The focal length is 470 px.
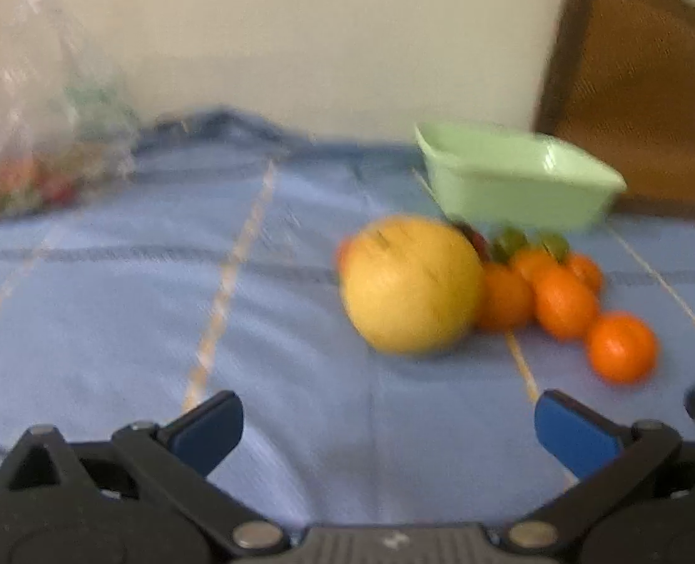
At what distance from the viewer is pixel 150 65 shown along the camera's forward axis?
0.430 m

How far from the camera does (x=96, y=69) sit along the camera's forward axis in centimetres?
36.6

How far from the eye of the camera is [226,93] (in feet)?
1.512

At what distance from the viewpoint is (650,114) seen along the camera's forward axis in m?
0.479

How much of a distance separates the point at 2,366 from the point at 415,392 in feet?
0.683

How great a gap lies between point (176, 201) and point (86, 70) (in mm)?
171

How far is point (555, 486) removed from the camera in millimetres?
156

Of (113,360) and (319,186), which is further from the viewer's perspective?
(319,186)

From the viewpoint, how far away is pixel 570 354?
0.222 meters

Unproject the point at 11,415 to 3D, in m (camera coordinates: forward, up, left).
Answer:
(0.165, -0.059, 0.155)

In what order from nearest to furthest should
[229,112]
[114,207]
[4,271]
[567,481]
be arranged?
[567,481] < [4,271] < [114,207] < [229,112]

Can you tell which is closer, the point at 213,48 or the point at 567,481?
the point at 567,481

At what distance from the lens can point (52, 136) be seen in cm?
34.3

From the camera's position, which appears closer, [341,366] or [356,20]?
[341,366]

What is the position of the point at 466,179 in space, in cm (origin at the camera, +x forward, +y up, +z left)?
(33.0, 7.6, -8.7)

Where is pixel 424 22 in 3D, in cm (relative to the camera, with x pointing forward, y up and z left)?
(43.6, 27.7, -7.6)

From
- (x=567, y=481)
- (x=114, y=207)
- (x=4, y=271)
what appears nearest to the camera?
(x=567, y=481)

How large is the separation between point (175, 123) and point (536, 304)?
0.408 metres

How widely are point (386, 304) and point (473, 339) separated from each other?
0.064 m

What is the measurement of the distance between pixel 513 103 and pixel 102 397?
0.503 metres

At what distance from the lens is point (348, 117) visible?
492 mm

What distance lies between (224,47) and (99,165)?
0.576ft

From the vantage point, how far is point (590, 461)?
9.8cm
